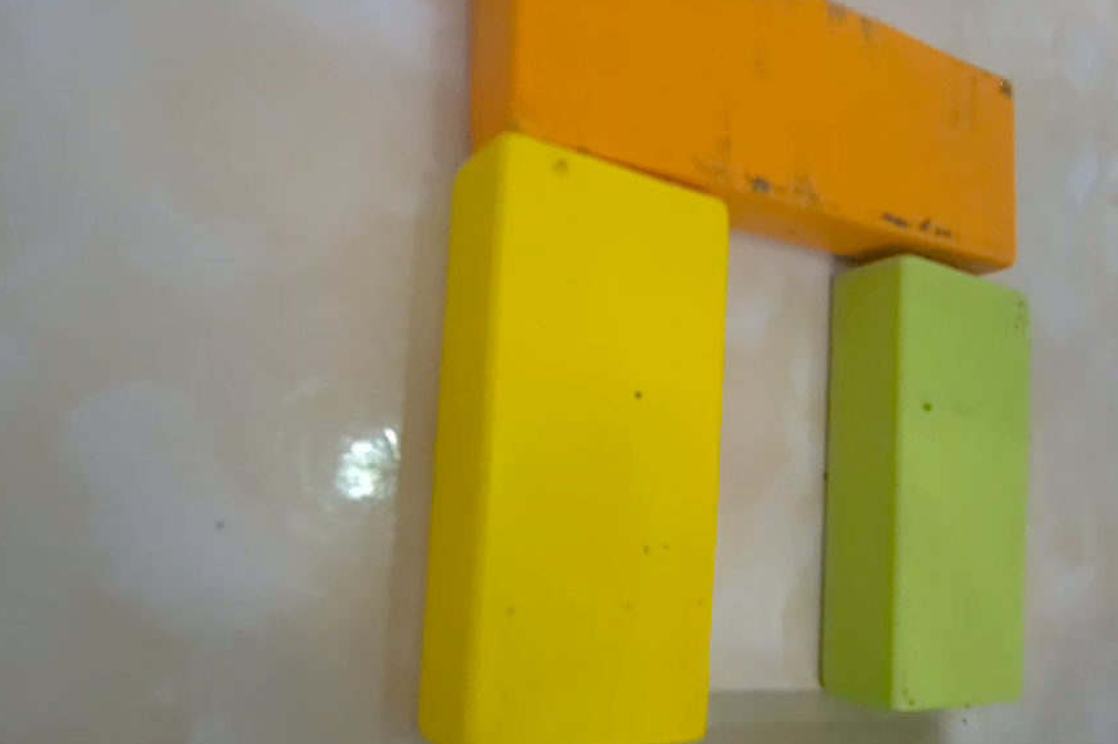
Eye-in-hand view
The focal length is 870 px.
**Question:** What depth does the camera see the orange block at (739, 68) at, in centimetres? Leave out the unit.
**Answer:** 10.7

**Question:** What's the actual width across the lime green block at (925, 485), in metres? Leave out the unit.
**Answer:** 0.032

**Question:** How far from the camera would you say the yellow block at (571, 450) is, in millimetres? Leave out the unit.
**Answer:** 92

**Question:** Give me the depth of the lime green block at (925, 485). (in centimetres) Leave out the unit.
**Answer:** 12.3

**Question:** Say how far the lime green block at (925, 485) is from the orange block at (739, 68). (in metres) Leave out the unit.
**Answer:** 0.058

